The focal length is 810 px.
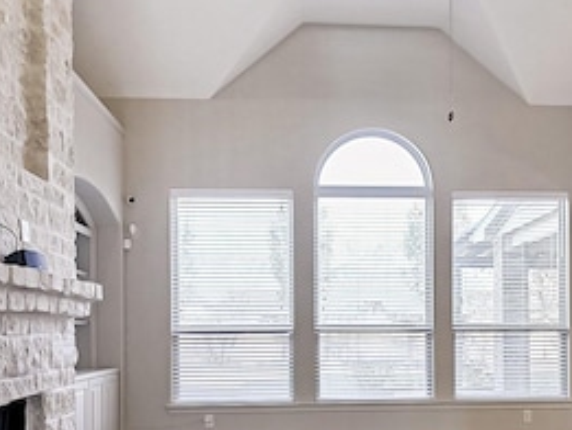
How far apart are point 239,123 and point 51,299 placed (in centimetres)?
363

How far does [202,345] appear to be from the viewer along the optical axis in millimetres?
7417

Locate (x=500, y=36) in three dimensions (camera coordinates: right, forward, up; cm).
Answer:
(192, 726, 157)

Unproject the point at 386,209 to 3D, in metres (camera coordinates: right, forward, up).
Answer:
(0.96, 7.65, 0.04)

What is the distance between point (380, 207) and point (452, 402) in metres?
1.97

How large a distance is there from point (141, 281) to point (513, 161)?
3704 millimetres

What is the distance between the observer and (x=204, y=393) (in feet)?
24.1

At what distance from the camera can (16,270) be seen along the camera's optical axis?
3725 mm

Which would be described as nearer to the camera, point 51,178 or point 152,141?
point 51,178

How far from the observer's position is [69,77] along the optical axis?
5.16m

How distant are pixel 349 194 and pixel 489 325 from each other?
1.83 meters

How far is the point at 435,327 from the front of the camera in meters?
7.46

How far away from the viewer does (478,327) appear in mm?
7489

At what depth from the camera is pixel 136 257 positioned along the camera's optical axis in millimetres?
7460

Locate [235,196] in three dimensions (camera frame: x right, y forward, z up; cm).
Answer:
(-46, 760, 16)

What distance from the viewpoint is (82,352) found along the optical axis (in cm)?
715

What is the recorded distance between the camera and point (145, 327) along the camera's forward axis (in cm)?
736

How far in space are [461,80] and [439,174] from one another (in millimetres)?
935

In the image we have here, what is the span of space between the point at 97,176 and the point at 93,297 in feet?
6.75

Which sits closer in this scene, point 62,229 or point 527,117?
point 62,229
